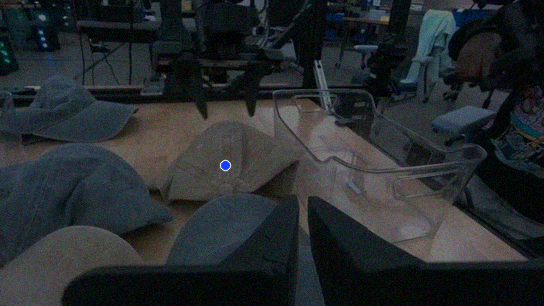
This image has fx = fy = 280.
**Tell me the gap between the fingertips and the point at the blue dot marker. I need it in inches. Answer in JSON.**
{"estimate_in": 10.1}

